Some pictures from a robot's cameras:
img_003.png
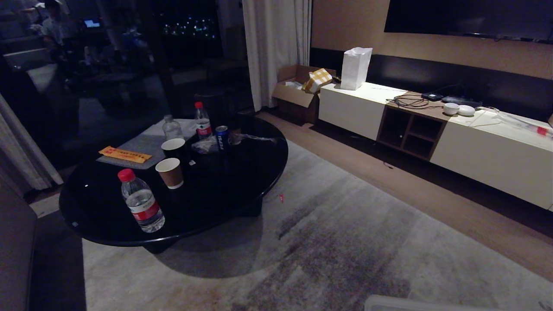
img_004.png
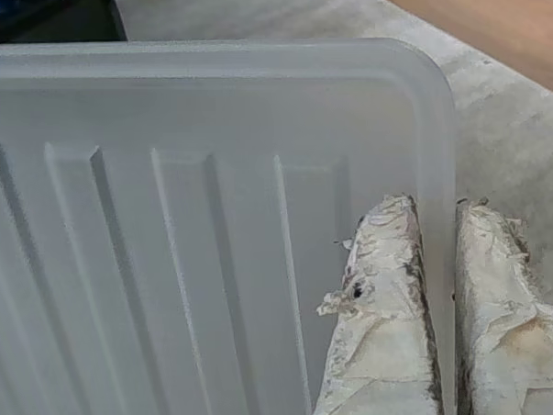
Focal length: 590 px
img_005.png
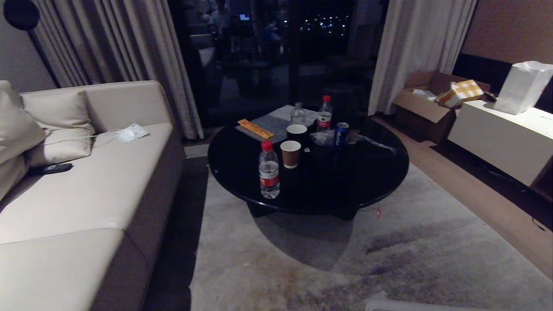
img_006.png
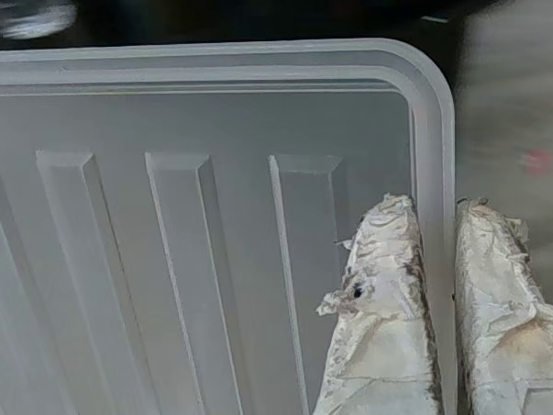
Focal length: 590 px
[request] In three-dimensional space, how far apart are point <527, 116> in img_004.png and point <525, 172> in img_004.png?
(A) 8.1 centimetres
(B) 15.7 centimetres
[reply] B
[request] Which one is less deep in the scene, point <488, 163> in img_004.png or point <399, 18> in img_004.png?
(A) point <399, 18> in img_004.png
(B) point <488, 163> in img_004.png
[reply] B
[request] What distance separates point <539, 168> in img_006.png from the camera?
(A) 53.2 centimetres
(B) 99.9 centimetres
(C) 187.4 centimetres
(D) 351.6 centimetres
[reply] B
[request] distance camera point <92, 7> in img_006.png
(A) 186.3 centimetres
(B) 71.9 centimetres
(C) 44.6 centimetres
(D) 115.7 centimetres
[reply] B
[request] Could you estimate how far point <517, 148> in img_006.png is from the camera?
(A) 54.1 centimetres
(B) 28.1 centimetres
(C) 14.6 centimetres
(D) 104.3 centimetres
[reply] D
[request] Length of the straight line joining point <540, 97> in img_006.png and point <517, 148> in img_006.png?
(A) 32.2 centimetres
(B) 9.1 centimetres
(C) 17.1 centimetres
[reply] C
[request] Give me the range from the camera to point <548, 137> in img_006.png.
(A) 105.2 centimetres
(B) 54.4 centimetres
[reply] A
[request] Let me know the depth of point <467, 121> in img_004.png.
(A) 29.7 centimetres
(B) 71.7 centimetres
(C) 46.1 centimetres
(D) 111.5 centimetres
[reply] D
